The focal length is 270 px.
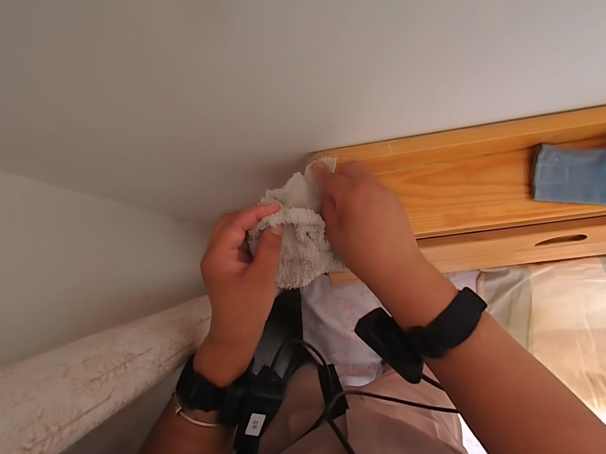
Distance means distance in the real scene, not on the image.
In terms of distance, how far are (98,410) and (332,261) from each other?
20.7 cm

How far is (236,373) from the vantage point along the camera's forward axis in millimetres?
245

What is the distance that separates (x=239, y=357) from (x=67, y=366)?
0.120 metres

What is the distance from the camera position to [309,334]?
0.736 metres

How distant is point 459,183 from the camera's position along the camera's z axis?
1.077ft

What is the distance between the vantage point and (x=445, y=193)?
328 millimetres

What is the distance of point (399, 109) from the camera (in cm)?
77.3

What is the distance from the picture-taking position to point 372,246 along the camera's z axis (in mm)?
224

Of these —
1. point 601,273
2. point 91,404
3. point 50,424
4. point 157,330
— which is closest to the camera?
point 50,424

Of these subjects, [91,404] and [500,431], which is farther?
[500,431]

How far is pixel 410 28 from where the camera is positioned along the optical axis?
2.186 ft

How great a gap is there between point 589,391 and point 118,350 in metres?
0.917

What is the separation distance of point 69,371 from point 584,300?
0.882 meters

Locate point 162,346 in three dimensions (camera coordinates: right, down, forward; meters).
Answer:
(-0.124, 0.106, 0.239)

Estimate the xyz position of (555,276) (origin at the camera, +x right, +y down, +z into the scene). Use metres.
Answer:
(0.562, 0.110, 0.603)

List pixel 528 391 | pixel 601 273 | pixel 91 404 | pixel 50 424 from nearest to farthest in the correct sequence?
pixel 50 424, pixel 91 404, pixel 528 391, pixel 601 273

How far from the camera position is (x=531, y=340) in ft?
2.022

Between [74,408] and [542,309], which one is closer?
[74,408]

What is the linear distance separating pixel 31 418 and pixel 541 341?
2.759ft

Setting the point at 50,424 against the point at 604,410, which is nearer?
the point at 50,424

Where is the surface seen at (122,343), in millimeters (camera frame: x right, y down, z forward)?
(-140, 91, 211)

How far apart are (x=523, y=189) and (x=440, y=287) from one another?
0.205 metres

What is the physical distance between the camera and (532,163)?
12.50 inches
